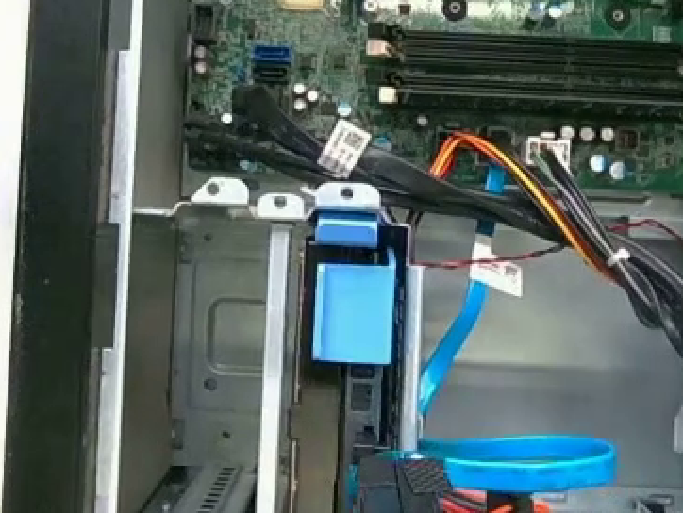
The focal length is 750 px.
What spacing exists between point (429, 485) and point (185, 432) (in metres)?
0.229

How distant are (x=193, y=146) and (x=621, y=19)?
0.202 metres

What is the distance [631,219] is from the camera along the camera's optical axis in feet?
1.128

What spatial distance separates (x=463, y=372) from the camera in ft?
1.185

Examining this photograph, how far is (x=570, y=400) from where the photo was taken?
0.361 m

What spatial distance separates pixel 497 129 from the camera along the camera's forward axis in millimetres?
314

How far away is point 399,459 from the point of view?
0.168m

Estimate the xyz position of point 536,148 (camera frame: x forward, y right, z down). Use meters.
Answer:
(0.316, 0.083, -0.046)

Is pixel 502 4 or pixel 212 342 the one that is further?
pixel 212 342

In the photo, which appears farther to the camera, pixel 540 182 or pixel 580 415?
pixel 580 415

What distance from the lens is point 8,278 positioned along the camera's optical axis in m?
0.364

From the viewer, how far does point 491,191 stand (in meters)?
0.300

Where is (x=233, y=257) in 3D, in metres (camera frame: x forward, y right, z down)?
(0.357, -0.051, 0.000)

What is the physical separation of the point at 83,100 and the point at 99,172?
18mm

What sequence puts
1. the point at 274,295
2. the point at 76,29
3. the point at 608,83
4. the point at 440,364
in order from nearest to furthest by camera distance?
the point at 76,29 → the point at 274,295 → the point at 440,364 → the point at 608,83

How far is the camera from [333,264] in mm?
201
